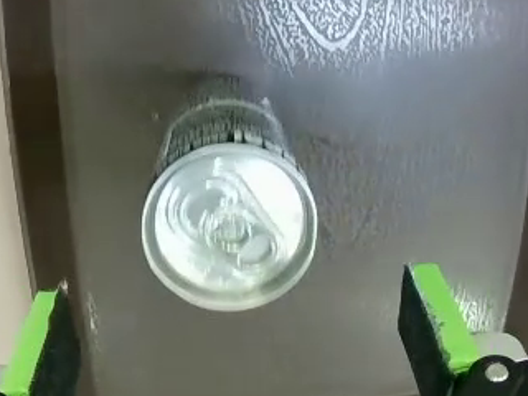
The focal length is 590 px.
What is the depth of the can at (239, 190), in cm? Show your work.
True size ~ 5.0 cm
Endpoints: (143, 236), (295, 165)
Apparent size = sqrt((295 - 143)**2 + (236 - 165)**2) = 168 px
Depth = focal length * true size / apparent size = 590 * 5.0 / 168 = 17.6 cm
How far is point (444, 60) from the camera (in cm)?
27.9
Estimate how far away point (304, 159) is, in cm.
29.1
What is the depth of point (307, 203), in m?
0.172
